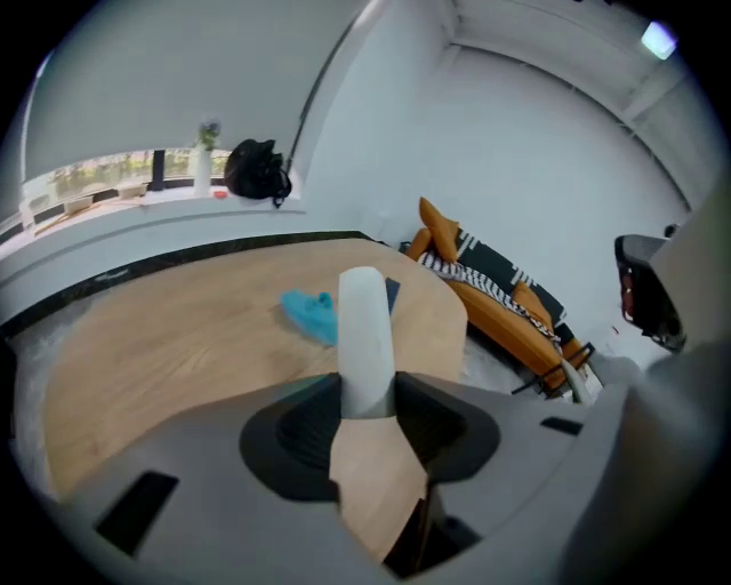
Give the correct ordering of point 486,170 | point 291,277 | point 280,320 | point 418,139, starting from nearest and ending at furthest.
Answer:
point 280,320 < point 291,277 < point 486,170 < point 418,139

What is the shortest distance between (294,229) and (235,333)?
1266 millimetres

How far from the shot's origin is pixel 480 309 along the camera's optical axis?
3.422 feet

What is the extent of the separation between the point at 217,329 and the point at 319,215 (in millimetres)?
1397

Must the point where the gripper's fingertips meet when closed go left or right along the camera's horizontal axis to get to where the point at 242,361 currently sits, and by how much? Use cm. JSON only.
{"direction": "left", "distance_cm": 15.6}

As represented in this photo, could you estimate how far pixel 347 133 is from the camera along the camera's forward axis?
3.323 feet

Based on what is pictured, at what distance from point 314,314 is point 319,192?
131.5cm

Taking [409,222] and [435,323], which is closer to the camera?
[435,323]

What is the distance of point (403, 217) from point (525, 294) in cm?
140.5

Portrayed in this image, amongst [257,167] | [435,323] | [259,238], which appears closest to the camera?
[435,323]

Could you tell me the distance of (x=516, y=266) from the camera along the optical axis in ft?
4.348

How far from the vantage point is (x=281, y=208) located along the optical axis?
3.465ft

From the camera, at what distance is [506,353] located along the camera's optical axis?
126.3cm

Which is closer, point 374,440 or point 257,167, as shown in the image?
point 374,440

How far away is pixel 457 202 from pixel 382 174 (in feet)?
2.731

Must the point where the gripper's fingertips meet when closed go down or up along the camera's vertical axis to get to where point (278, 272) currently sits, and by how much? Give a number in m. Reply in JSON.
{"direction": "up", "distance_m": 0.088}

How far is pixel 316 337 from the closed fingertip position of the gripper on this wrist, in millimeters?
143

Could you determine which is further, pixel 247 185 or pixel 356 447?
pixel 247 185

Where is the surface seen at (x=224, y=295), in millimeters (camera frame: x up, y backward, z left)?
(-9, -227, 225)

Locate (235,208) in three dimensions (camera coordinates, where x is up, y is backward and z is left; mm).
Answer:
(469, -799, 755)

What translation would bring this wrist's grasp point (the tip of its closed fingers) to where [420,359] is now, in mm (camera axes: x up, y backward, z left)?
(-68, -170, -86)

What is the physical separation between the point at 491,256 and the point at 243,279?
5.924 feet

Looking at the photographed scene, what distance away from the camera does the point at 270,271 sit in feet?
1.030

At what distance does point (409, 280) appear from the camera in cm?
52.3

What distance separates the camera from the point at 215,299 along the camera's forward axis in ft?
0.700

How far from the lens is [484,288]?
1.139 meters

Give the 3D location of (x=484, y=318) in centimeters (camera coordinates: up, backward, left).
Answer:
(-19.7, -104.1, -81.2)
